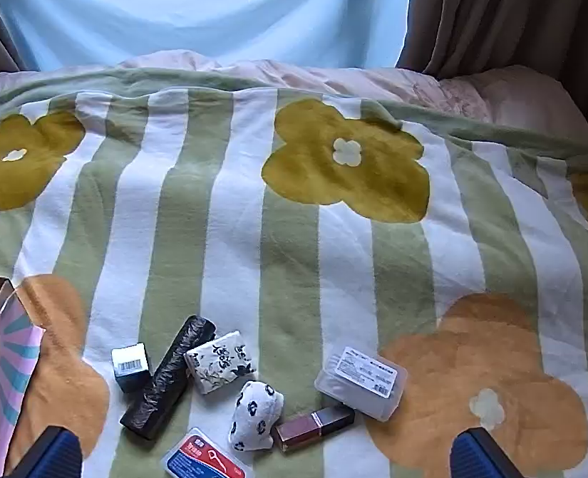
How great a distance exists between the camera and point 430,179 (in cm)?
61.0

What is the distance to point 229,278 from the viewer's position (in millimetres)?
524

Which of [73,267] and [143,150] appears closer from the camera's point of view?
[73,267]

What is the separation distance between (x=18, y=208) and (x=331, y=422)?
1.772 feet

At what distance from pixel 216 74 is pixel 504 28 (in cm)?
61.7

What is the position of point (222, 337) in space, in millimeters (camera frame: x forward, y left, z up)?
(483, 82, -111)

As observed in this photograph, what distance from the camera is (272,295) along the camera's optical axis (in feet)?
1.68

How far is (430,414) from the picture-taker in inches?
16.75

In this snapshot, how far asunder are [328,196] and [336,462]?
0.34m

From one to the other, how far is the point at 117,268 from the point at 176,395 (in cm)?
19.9

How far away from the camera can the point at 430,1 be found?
2.536ft

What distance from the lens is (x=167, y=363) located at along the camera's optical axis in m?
0.44

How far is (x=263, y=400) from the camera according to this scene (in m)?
0.40

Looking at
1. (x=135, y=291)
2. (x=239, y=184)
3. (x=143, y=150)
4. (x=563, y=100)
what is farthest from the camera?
(x=563, y=100)

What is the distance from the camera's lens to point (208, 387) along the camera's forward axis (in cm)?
41.9

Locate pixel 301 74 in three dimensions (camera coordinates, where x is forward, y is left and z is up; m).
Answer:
(0.809, -0.019, 0.322)

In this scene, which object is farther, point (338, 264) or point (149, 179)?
point (149, 179)

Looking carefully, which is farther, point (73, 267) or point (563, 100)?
point (563, 100)

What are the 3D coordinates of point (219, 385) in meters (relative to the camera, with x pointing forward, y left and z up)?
(0.427, 0.076, -0.150)

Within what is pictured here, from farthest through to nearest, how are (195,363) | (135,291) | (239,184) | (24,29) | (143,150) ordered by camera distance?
(24,29) > (143,150) > (239,184) > (135,291) > (195,363)

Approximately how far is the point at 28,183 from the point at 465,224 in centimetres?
64.5

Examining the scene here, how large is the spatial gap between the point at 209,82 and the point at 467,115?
49.5 centimetres

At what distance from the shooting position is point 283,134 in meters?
0.68
